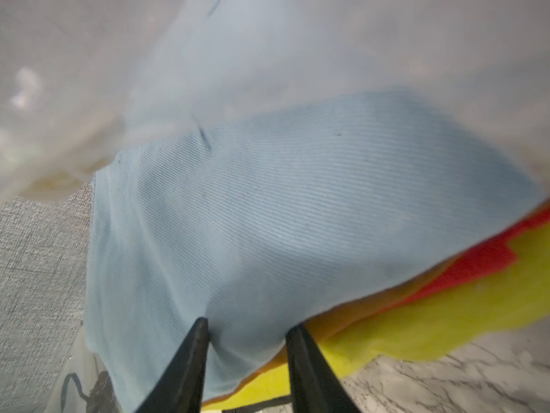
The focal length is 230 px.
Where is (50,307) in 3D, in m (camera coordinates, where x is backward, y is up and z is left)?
(-0.494, -0.226, 0.537)

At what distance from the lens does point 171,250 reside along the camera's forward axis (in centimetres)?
10.9

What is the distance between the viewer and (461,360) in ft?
0.529

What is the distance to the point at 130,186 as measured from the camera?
0.448 ft

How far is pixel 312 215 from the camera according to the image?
0.249ft

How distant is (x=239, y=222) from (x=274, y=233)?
0.052ft

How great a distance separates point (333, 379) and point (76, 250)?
2.175ft

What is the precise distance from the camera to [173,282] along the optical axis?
10.7cm

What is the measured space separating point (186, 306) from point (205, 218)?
3.9 cm

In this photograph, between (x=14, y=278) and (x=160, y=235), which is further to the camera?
(x=14, y=278)

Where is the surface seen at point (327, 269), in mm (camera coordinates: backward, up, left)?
(-77, -19, -16)

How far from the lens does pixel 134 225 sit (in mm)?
134

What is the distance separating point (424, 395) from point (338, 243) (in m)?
0.159

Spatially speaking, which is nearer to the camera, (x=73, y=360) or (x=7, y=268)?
(x=7, y=268)

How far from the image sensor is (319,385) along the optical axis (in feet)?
0.212

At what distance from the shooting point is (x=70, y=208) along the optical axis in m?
0.475

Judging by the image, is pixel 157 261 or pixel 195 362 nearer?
pixel 195 362

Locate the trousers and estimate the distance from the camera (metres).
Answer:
[283, 215], 0.080 metres
